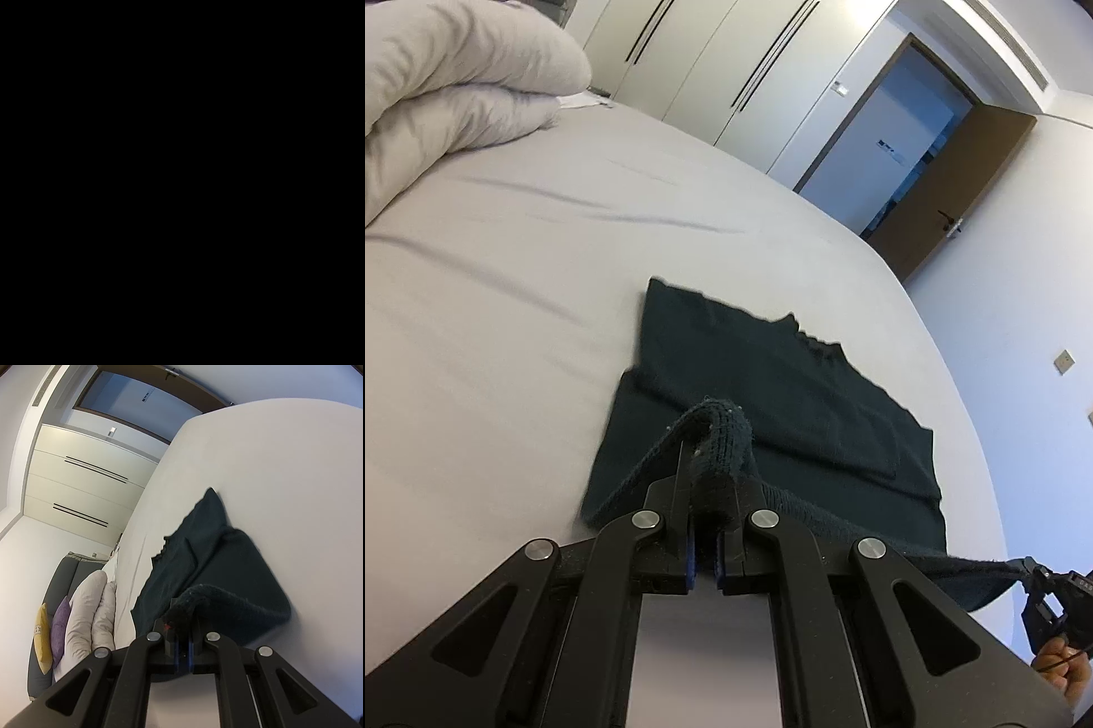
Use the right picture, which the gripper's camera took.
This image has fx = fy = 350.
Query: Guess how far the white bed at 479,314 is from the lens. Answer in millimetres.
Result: 294 millimetres
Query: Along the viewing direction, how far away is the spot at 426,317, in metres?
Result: 0.250 metres
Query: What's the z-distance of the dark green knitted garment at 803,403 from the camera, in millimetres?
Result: 453 millimetres
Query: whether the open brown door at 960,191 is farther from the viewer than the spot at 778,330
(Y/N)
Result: Y
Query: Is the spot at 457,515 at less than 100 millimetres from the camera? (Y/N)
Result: N
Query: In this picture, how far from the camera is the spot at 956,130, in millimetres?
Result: 2304 millimetres
